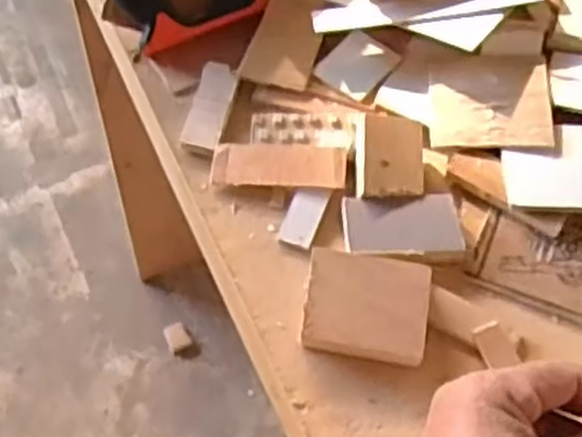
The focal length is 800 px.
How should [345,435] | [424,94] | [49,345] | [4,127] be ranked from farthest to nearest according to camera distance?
[4,127]
[49,345]
[424,94]
[345,435]

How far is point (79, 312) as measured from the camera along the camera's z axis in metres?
1.438

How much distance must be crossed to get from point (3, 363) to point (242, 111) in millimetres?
977

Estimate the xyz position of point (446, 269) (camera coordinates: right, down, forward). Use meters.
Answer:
(0.100, 0.033, 0.528)

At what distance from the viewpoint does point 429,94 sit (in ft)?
1.949

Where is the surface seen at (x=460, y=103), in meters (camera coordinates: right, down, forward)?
(0.122, -0.083, 0.587)

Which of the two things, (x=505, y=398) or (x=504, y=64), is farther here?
(x=504, y=64)

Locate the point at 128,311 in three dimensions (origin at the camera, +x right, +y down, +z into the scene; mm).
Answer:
(-292, 166, 1436)

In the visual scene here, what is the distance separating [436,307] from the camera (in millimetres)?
506

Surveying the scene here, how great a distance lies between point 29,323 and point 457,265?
1078 mm

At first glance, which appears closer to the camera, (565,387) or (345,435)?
(565,387)

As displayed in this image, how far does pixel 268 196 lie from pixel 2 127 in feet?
4.177

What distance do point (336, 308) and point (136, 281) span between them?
1.032 metres

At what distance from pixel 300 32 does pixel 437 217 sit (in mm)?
185

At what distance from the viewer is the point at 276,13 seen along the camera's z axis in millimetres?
618

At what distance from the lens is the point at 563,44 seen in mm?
605

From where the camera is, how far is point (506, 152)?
57.0 centimetres

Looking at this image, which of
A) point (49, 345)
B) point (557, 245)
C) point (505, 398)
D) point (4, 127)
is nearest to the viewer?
point (505, 398)

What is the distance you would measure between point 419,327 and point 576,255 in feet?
0.419

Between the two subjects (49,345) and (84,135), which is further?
(84,135)

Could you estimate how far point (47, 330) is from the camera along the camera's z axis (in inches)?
55.89

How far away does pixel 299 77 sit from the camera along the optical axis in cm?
60.4

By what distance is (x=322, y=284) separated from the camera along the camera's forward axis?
1.632 feet
